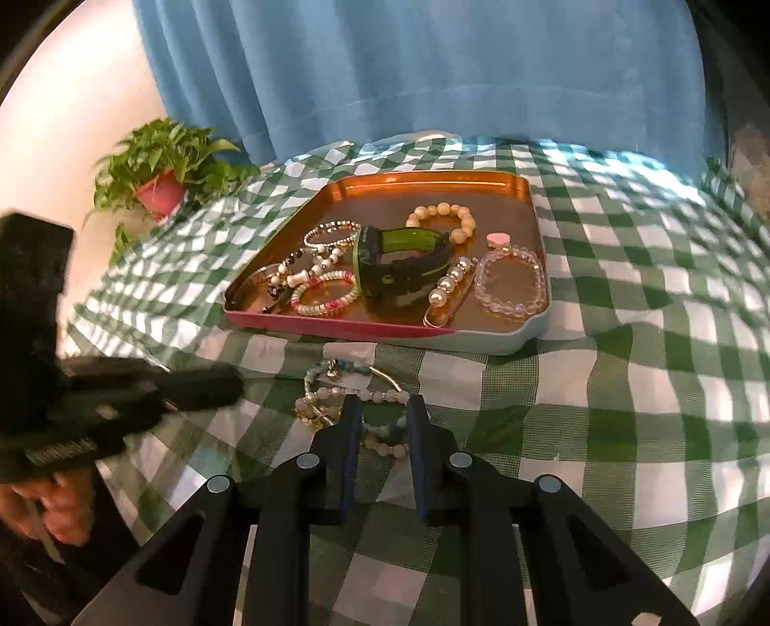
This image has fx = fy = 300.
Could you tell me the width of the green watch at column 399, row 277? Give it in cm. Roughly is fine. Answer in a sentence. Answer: To grasp the green watch at column 399, row 277, the gripper must open about 6 cm.
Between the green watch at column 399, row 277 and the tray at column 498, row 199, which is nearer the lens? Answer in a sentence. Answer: Between the green watch at column 399, row 277 and the tray at column 498, row 199, the nearer to the camera turns out to be the green watch.
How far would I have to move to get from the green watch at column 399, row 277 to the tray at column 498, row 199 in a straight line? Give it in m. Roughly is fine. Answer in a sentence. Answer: Going straight from the green watch at column 399, row 277 to the tray at column 498, row 199 covers 0.18 m.
